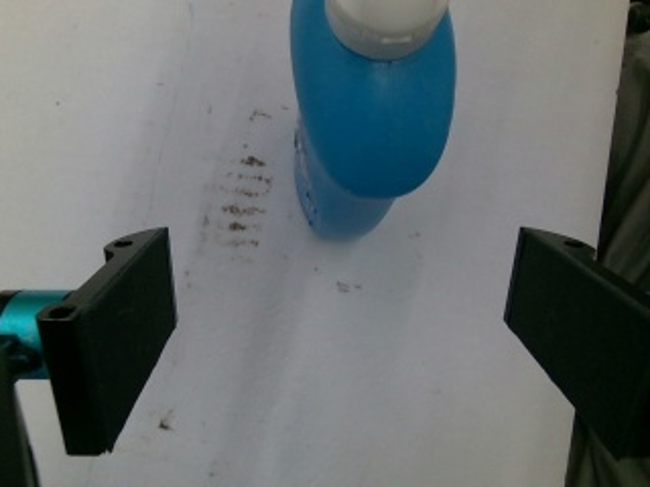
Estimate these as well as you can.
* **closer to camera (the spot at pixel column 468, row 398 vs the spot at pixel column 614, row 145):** the spot at pixel column 468, row 398
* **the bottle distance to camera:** 13.1 centimetres
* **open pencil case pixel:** not in view
